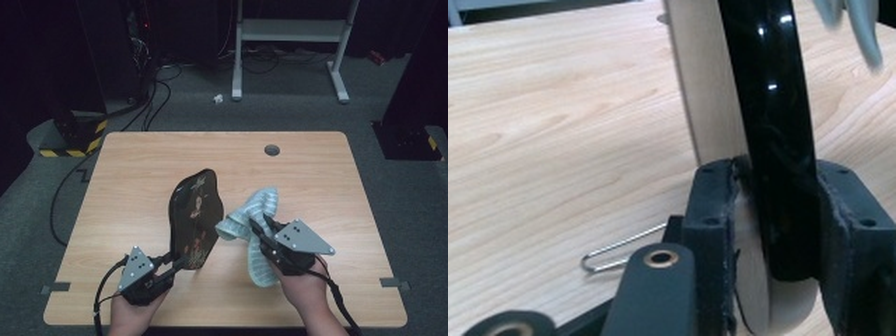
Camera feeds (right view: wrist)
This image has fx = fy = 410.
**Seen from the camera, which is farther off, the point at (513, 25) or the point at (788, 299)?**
the point at (513, 25)

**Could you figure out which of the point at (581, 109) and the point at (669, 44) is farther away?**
the point at (669, 44)

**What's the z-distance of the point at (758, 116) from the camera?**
81 millimeters

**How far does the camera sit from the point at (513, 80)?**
393 millimeters

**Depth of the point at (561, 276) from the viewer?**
222 millimeters

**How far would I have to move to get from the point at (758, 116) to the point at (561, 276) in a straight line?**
172 millimeters

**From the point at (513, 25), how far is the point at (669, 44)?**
180 millimeters

